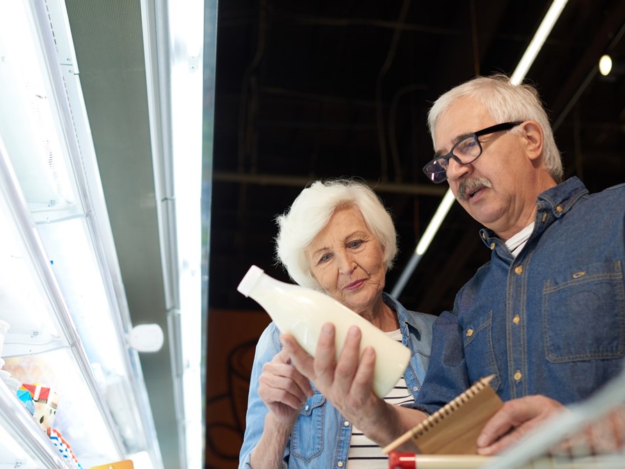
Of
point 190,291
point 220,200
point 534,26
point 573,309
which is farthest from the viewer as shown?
point 220,200

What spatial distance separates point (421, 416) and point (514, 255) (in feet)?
1.45

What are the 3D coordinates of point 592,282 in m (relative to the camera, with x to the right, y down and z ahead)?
(0.57, 0.10, 1.56)

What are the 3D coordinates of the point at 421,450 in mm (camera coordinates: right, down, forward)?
(172, 341, 1228)

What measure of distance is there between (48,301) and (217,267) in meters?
8.34

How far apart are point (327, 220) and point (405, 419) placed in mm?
908

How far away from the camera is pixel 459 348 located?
6.15 feet

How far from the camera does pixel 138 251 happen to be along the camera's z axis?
9.76 feet

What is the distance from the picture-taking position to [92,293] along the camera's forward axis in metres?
2.80

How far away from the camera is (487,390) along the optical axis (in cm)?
118

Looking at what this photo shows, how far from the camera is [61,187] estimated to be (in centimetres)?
220

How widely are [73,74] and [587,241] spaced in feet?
4.28

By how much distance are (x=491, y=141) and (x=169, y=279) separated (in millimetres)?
1609

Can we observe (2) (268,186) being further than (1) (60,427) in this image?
Yes

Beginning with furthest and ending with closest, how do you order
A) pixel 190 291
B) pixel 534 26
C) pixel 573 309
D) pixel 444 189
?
pixel 444 189
pixel 534 26
pixel 190 291
pixel 573 309

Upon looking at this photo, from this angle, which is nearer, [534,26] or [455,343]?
[455,343]

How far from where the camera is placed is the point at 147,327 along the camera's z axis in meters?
3.56

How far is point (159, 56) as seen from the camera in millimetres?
1927

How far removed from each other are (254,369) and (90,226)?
653 millimetres

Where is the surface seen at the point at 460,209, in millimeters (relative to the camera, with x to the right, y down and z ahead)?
(1582, -271, 8290)

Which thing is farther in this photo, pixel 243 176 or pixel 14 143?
pixel 243 176

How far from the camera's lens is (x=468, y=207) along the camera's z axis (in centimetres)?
199

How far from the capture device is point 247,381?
25.1 feet
